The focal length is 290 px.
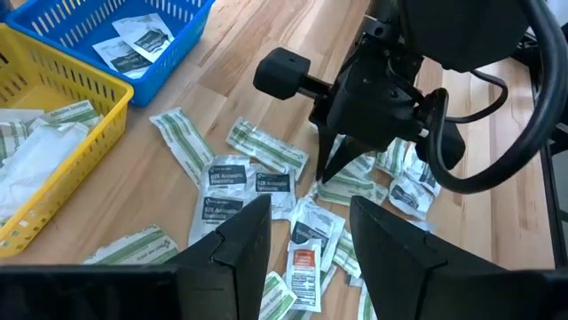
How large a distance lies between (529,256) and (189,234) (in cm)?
39.6

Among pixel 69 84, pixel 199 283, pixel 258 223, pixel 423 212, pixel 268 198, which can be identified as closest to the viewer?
pixel 199 283

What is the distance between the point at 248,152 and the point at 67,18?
0.208m

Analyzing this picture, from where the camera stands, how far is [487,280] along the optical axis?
0.142ft

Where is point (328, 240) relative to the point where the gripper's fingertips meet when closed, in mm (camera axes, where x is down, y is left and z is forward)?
(56, -31, 168)

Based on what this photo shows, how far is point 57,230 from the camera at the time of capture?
22.1 centimetres

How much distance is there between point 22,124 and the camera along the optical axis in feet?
0.702

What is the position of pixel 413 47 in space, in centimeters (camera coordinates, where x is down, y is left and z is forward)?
(-6.0, -6.7, 15.0)

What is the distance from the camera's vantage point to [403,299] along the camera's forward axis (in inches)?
2.68

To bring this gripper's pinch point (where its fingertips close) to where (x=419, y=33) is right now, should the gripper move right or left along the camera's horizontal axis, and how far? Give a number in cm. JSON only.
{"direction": "right", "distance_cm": 5.7}

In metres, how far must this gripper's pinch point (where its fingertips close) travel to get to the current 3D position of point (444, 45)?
0.110

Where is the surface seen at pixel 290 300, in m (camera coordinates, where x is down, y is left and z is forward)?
(0.116, -0.004, 0.239)

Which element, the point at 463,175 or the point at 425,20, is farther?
the point at 463,175

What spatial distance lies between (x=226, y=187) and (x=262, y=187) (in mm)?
34

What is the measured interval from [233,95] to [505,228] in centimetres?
36.9

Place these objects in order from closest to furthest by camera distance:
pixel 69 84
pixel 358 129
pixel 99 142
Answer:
pixel 358 129, pixel 99 142, pixel 69 84

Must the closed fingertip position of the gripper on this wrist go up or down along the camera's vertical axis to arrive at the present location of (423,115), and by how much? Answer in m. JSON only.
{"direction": "up", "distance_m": 0.050}

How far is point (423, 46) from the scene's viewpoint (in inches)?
5.78

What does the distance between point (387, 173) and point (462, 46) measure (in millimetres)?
206

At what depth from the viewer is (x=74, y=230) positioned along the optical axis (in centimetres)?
22.4

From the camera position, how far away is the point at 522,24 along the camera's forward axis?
13.2cm

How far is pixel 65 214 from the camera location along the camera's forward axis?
0.743ft

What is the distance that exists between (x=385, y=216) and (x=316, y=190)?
8.46 inches

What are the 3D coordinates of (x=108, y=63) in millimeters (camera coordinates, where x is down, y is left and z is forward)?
(-99, 177, 285)

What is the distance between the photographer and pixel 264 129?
31.4 cm

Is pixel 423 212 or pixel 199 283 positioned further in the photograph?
pixel 423 212

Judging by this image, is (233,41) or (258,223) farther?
(233,41)
